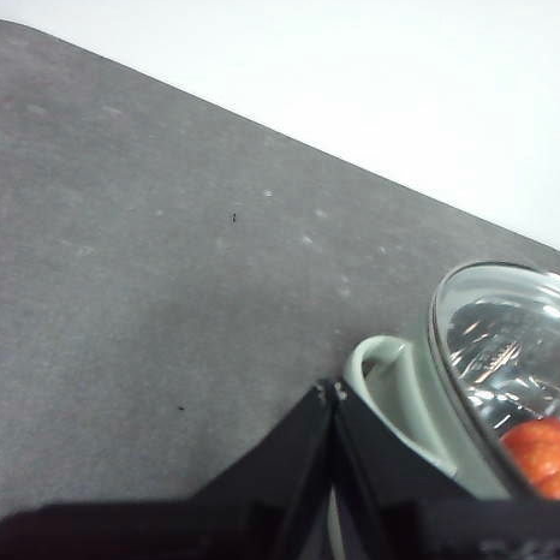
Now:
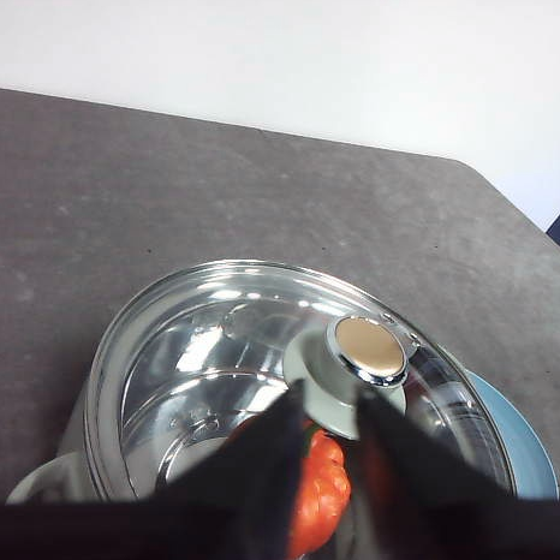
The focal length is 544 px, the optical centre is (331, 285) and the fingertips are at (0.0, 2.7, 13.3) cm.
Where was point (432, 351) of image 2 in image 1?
out of view
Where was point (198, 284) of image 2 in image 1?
[530, 288]
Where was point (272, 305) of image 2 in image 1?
out of view
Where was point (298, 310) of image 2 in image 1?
out of view
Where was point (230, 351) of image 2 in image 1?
[521, 382]
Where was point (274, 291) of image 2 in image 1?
out of view
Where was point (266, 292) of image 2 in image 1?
out of view
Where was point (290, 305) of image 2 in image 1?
out of view
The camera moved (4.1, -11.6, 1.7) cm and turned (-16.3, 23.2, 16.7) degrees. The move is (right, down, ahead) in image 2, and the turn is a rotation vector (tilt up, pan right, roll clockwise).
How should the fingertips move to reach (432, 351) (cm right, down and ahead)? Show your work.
Same point in image 1: out of view, so can't triangulate
Depth ≈ 37.5 cm
Right of the camera = (x - centre x) · depth / focal length = (432 - 331) · 37.5 / 544 = 7.0 cm
Down from the camera = (y - centre y) · depth / focal length = (351 - 285) · 37.5 / 544 = 4.5 cm
From the fingertips = (right, down, depth) - fingertips = (7.0, 4.5, 37.5) - (0.0, 2.7, 13.3) = (7.0, 1.8, 24.2) cm
Is that point where the fingertips would close? no
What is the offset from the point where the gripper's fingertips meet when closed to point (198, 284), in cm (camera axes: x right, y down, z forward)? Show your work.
Same point in image 1: (530, 288)
Lens distortion: small
Without the rotation = (530, 288) rotated by (16.3, -23.2, -16.7) degrees = (277, 108)
Disparity in y = 108 - 284 = -176 px
Pixels from centre = 108 - 285 = -177 px
Depth = (focal length · move down - pixels from centre · move ahead) / disparity = (544 · (-11.6) - (-177) · 1.7) / (-176) = (-6310.4 - (-300.9)) / (-176) = -6009.5 / (-176) = 34.1 cm
Right of the camera = (x - centre x) · depth / focal length = (198 - 331) · 34.1 / 544 = -8.3 cm
Down from the camera = (y - centre y) · depth / focal length = (284 - 285) · 34.1 / 544 = -0.1 cm
From the fingertips = (right, down, depth) - fingertips = (-8.3, -0.1, 34.1) - (0.0, 2.7, 13.3) = (-8.3, -2.8, 20.8) cm
Is that point where the fingertips would close? no
